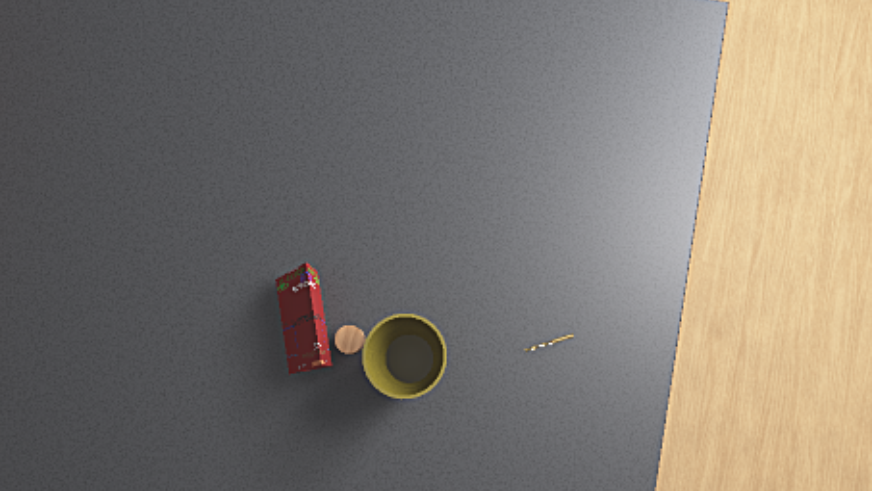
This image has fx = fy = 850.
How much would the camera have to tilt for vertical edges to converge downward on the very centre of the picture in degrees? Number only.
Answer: 9
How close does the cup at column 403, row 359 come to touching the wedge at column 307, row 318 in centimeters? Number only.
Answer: 4.5
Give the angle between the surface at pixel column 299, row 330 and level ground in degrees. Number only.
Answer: 58
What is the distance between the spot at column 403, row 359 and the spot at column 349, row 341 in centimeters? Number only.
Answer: 6.1
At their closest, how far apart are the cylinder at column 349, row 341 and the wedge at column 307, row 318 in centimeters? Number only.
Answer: 1.0
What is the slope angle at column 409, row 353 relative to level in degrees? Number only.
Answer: 0
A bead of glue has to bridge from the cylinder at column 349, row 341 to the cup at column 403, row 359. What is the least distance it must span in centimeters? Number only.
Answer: 1.9
